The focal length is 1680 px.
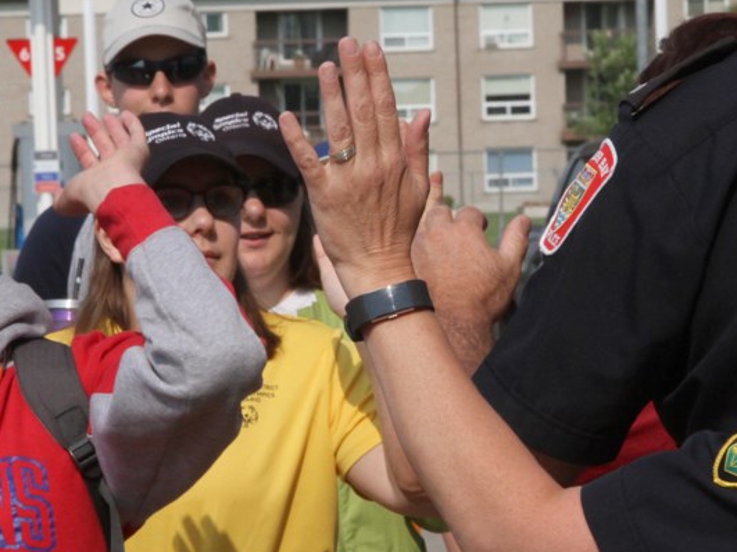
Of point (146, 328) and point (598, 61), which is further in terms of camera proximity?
point (598, 61)

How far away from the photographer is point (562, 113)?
216 feet

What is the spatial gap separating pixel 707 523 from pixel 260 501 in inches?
63.4

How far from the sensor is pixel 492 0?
65.3 metres

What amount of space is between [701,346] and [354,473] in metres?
1.19

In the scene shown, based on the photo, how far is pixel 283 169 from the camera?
4.47 meters

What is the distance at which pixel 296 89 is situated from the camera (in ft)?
214

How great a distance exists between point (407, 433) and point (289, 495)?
4.57 ft

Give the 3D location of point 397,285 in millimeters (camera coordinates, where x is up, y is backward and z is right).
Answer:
(-12, -2135, 37)

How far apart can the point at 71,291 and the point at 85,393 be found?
188cm

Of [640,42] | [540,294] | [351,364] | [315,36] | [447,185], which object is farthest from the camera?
[315,36]

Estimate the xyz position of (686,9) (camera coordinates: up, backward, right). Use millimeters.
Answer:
(10383, -65139, 12352)

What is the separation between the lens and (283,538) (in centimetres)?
343

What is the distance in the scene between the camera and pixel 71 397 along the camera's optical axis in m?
2.67

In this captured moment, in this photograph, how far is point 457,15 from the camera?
214 feet

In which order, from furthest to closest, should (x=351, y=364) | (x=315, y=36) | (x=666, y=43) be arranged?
(x=315, y=36)
(x=666, y=43)
(x=351, y=364)

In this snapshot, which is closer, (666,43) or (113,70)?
(666,43)

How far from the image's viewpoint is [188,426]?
8.58 feet

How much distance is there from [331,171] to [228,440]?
2.46 ft

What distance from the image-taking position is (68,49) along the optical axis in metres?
13.6

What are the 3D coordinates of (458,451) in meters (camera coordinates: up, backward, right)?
(-0.21, -2.04, 0.11)

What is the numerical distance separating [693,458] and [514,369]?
0.47 m

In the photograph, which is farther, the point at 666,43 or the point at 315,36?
the point at 315,36
